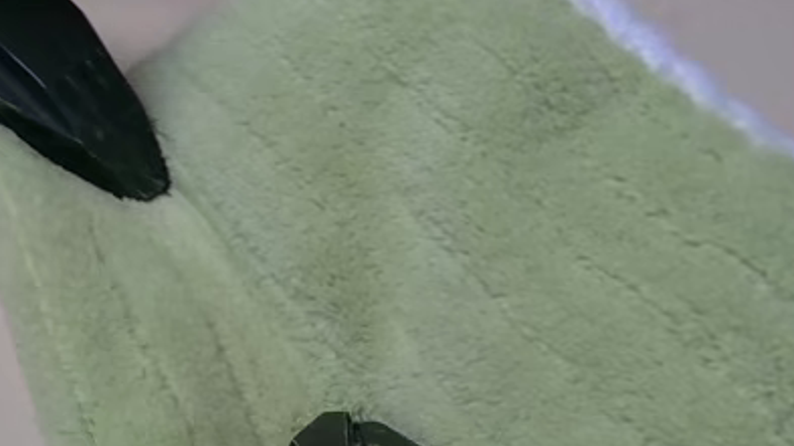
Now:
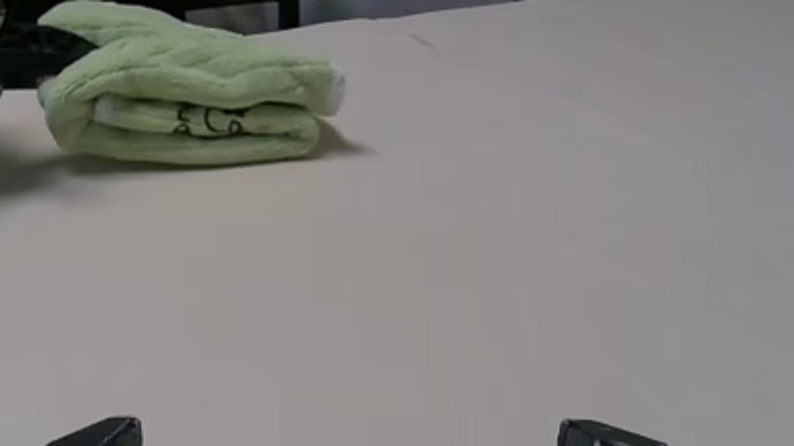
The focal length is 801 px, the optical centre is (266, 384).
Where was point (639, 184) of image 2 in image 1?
out of view
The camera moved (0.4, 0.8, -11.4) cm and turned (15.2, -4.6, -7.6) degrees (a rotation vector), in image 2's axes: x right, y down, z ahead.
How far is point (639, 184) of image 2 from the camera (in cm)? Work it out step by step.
Match in image 1: out of view, so can't triangulate
Depth ≈ 44.2 cm
